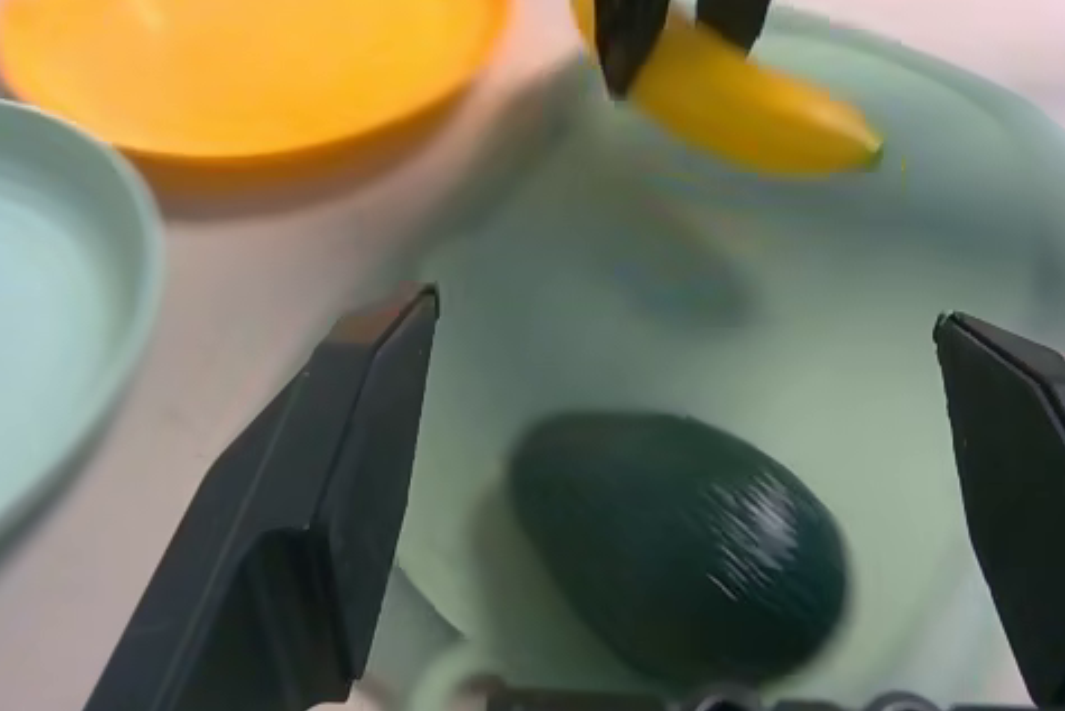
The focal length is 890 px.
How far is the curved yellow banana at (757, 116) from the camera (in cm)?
29.1
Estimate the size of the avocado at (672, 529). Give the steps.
True size ≈ 7.7 cm
Edge pixels: (565, 412), (799, 666)
Size in pixels = sqrt((799 - 565)^2 + (666 - 412)^2) = 345 px
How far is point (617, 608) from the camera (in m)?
0.184
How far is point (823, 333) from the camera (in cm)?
29.3
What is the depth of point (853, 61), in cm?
39.0
